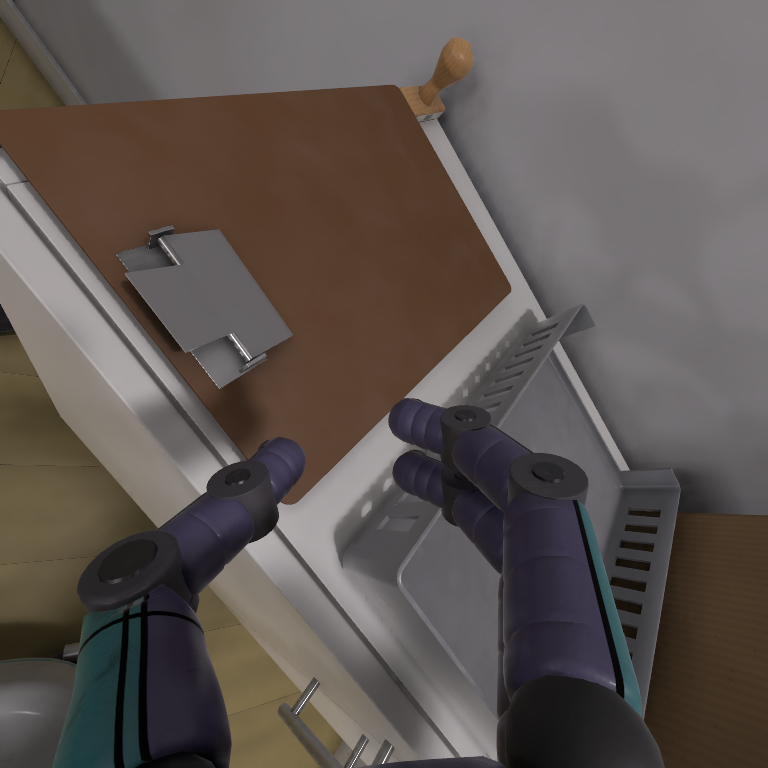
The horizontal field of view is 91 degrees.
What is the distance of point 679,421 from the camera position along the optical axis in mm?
454

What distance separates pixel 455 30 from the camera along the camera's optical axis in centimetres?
38.1

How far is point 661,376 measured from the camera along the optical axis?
43.9 centimetres

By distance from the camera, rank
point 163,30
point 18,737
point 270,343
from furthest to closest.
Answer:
point 163,30 > point 18,737 > point 270,343

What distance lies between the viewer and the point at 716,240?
347 mm

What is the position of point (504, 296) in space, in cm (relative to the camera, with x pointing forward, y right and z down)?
(38.2, 12.4, -9.0)

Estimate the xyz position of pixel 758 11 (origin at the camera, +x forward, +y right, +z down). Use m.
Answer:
(0.268, 0.270, -0.268)

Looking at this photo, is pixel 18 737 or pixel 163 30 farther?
pixel 163 30

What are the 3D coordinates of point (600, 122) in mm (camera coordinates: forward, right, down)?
(352, 204, -247)

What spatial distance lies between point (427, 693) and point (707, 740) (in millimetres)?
217

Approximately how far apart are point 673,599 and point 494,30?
0.583 meters

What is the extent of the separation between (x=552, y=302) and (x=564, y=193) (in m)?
0.125

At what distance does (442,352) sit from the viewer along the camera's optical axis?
1.002ft

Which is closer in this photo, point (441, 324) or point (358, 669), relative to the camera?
point (358, 669)

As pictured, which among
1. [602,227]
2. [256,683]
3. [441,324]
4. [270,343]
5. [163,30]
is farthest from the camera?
[256,683]

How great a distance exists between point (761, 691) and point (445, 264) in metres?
0.412

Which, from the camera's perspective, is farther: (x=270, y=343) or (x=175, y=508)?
(x=175, y=508)

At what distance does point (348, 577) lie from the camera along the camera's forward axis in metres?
0.237

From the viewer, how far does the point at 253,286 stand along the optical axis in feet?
0.710

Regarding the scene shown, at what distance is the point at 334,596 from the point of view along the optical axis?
0.229 meters

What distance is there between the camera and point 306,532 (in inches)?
8.97

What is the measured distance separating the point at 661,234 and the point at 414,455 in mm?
418

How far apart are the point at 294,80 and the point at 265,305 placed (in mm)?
487
